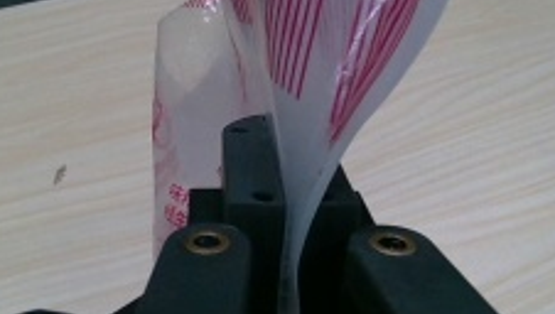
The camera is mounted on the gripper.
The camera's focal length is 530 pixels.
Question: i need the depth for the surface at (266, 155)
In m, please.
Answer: 0.100 metres

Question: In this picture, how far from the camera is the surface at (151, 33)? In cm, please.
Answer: 43.1 centimetres

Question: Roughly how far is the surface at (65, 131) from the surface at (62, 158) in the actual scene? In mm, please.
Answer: 25 millimetres

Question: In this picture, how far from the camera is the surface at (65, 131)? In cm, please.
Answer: 35.2 centimetres

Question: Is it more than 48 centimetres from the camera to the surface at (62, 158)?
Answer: no

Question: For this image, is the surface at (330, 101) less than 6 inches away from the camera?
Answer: yes

